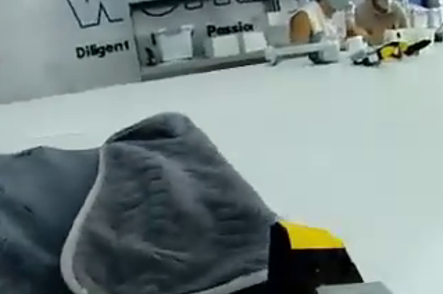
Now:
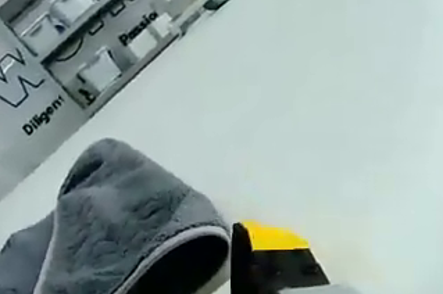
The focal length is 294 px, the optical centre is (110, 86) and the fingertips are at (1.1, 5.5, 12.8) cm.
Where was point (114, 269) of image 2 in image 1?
[178, 257]
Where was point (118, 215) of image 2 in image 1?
[191, 204]
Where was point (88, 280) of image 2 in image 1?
[143, 255]
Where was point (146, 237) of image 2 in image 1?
[223, 244]
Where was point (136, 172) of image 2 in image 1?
[216, 170]
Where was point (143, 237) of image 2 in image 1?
[217, 240]
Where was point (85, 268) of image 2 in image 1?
[137, 236]
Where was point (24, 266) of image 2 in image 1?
[48, 189]
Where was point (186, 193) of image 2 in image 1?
[272, 221]
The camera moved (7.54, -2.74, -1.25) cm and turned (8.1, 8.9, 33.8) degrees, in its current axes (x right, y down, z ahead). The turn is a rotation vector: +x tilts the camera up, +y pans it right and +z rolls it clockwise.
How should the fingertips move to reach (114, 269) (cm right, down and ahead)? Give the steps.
Match in image 1: (178, 257)
Lens distortion: too large to triangulate
Depth by eye ~ 16.3 cm
Right of the camera ~ 0.3 cm
Down from the camera ~ 11.8 cm
From the fingertips = (right, down, depth) - fingertips = (0.3, 11.8, 16.3) - (1.1, 5.5, 12.8) = (-0.8, 6.3, 3.5) cm
Between the fingers? no
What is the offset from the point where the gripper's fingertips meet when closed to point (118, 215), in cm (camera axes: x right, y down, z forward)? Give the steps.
Match in image 1: (191, 204)
Lens distortion: too large to triangulate
Depth by eye ~ 22.9 cm
Right of the camera ~ 0.7 cm
Down from the camera ~ 10.8 cm
From the fingertips = (right, down, depth) - fingertips = (0.7, 10.8, 22.9) - (1.1, 5.5, 12.8) = (-0.4, 5.3, 10.1) cm
Between the fingers? no
